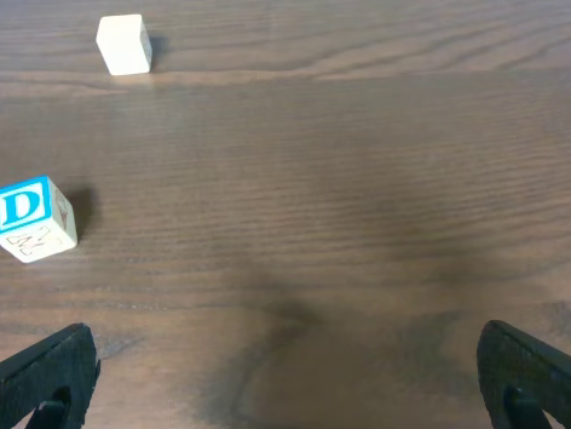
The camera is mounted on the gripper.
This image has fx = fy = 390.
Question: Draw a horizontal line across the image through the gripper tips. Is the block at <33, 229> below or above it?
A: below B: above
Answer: B

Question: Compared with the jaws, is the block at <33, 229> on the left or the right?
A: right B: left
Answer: B

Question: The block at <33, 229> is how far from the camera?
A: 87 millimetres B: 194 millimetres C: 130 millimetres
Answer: B

